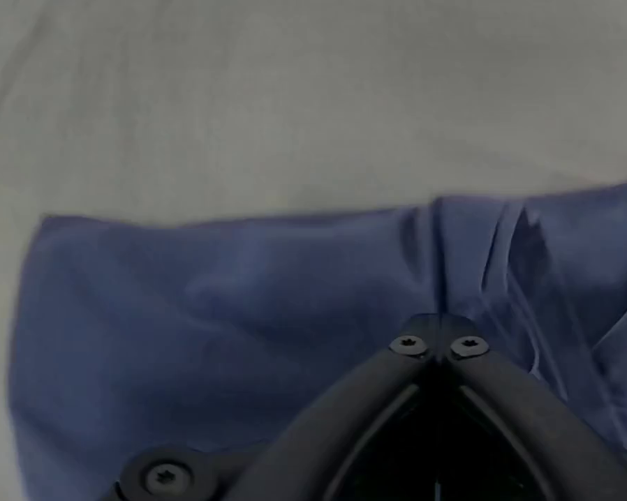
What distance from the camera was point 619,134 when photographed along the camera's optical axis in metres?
0.199

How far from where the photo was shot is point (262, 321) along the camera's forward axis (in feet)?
0.533

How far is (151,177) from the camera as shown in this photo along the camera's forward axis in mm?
204

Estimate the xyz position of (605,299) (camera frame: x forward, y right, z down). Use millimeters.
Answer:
(137, 118, 28)

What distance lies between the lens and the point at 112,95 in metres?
0.231

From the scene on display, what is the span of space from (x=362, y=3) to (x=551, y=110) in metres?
0.167

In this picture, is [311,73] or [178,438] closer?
[178,438]

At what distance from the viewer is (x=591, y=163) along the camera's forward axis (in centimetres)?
19.2

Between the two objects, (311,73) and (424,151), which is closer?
(424,151)

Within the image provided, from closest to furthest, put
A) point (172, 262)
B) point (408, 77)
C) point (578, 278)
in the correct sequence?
point (578, 278) < point (172, 262) < point (408, 77)

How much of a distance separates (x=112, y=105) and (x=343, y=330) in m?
0.195

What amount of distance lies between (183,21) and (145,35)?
0.100 ft

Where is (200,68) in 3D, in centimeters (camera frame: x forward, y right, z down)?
(23.7, -7.9, -11.0)

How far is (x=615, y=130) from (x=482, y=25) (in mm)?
132

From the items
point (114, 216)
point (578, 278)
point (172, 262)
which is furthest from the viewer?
point (114, 216)

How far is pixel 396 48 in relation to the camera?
23.8 centimetres

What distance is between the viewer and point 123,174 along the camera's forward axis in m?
0.205

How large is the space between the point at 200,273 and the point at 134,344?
43 mm

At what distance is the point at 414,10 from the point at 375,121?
4.84 inches

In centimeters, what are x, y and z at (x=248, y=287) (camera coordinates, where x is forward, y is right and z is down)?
(16.4, -2.7, 1.6)

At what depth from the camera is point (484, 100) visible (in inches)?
8.47

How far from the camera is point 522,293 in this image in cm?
14.4
